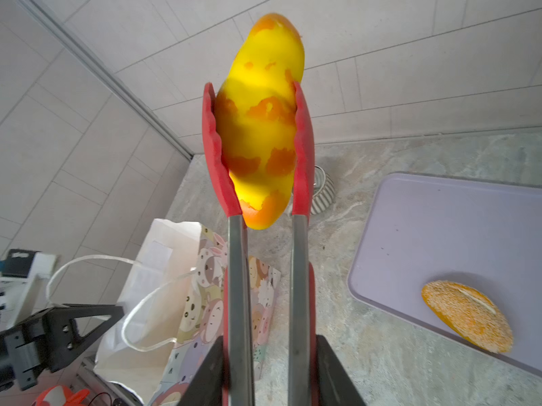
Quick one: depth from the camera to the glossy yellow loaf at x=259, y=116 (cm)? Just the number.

11.8

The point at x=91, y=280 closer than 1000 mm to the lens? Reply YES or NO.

YES

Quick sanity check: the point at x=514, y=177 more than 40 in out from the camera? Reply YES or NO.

NO

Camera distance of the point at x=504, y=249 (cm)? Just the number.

36.7

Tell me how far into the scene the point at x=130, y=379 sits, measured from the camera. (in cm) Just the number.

27.9

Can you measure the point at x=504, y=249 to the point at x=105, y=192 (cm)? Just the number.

96.8

